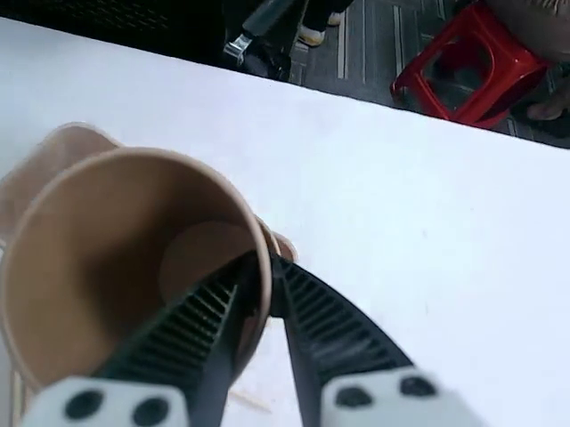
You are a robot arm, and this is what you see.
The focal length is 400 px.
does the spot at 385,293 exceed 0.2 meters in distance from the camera yes
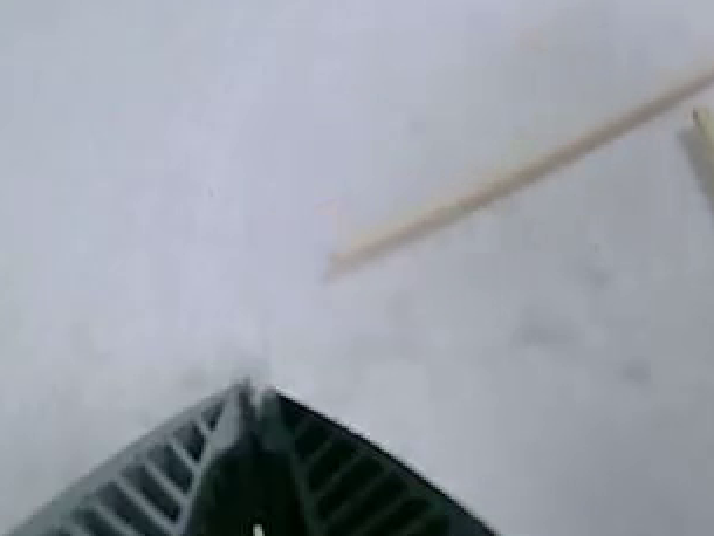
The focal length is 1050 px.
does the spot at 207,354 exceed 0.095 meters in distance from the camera yes
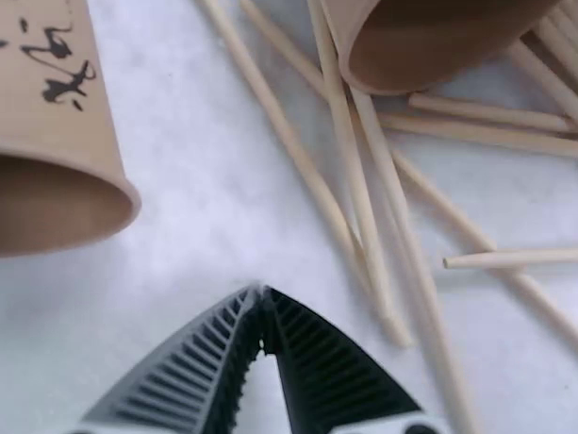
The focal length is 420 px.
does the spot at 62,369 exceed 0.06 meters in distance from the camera yes
